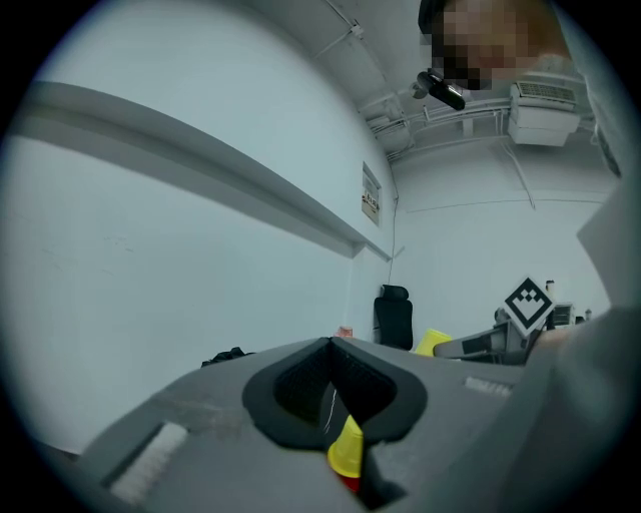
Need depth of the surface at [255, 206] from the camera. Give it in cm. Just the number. 66.0
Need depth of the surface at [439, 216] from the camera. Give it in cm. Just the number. 148.0
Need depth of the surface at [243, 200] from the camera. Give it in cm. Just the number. 61.4
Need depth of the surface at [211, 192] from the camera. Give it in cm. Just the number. 50.5
